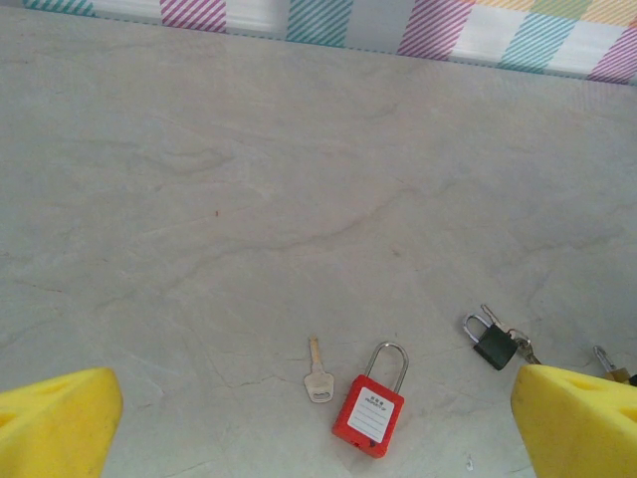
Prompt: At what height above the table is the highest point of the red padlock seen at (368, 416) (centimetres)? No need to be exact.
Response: Approximately 2 cm.

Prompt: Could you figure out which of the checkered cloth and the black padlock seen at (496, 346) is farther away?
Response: The checkered cloth.

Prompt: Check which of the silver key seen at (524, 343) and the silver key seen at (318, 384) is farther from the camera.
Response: The silver key seen at (524, 343).

